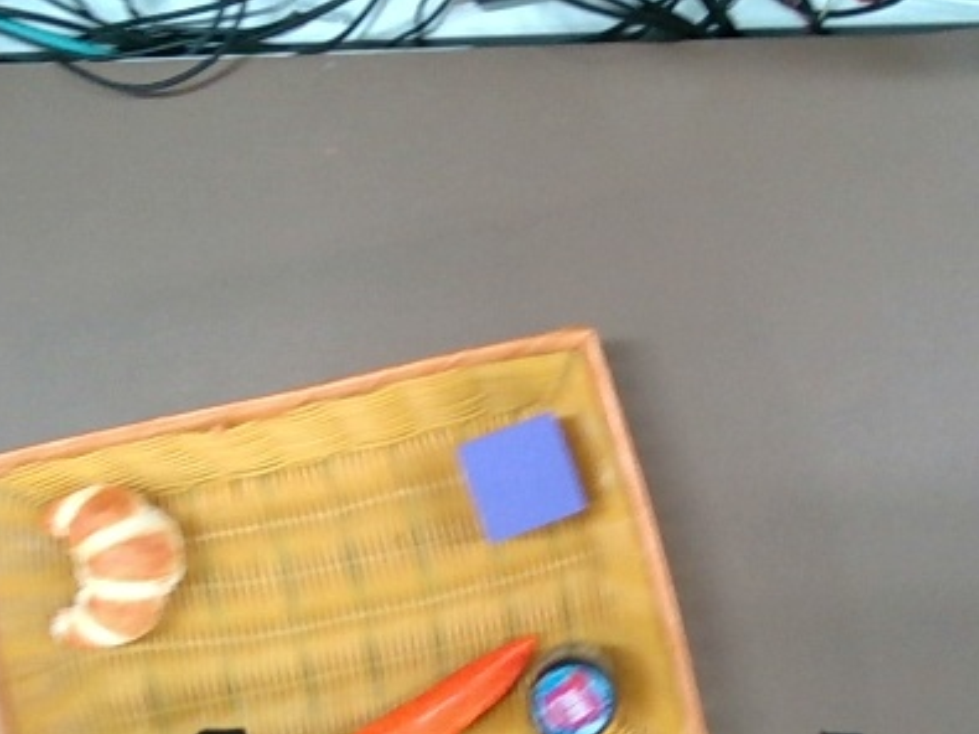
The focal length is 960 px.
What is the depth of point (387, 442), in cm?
62.1
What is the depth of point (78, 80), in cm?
63.3
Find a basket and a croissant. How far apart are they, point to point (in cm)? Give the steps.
Basket: pixel (345, 583), depth ≈ 61.7 cm
Croissant: pixel (125, 541), depth ≈ 57.5 cm
Offset in the image plane ≈ 12.7 cm
Depth offset = 61.7 - 57.5 = 4.2 cm
Straight-line distance = sqrt(offset in the image plane^2 + depth offset^2) = sqrt(12.7^2 + 4.2^2) = 13.4 cm
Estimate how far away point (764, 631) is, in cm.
62.8
